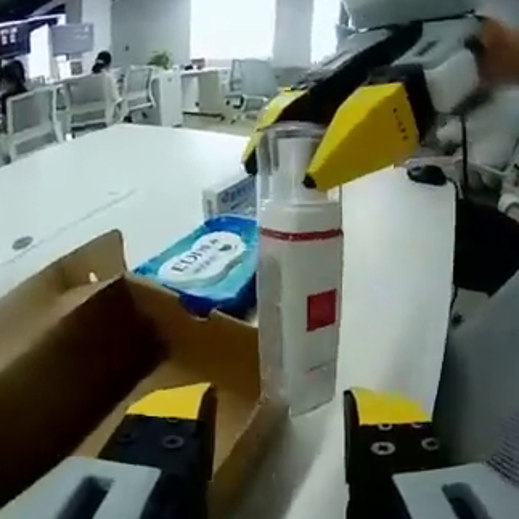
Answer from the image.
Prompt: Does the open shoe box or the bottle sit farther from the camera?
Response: Probably the open shoe box.

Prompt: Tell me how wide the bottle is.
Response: It's about 0.031 m across.

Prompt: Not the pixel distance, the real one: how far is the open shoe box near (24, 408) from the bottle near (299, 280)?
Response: Around 0.223 m.

